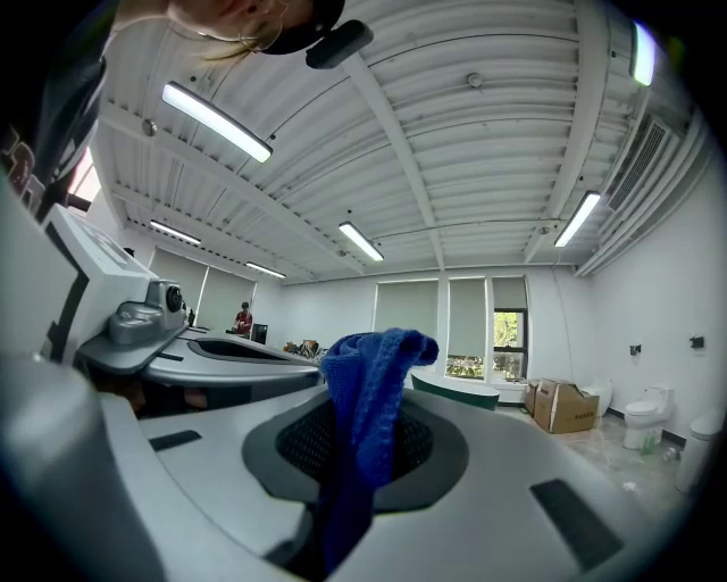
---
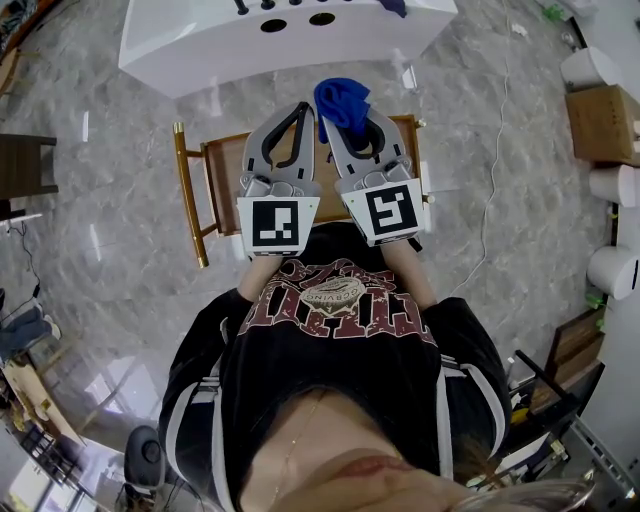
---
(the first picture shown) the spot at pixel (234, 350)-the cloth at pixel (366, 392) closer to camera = cloth at pixel (366, 392)
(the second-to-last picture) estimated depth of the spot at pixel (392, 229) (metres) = 2.76
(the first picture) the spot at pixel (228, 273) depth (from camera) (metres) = 4.58
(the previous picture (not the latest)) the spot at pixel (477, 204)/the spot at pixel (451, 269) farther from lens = spot at pixel (451, 269)
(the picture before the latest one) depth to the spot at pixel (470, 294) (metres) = 3.32
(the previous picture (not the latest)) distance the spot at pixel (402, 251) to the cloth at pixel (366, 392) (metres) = 3.64
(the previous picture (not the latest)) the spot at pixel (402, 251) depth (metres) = 3.43
